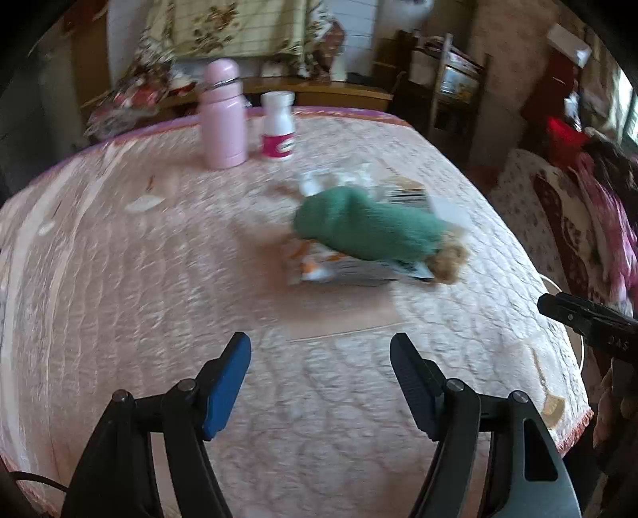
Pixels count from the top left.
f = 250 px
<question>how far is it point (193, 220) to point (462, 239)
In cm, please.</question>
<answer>32.7</answer>
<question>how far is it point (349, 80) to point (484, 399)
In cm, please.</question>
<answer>168.9</answer>
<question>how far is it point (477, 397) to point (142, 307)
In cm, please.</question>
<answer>25.3</answer>
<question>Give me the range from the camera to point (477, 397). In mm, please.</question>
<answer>61</answer>
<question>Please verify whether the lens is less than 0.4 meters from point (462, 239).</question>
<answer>yes</answer>
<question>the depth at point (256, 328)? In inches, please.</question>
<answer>7.4</answer>
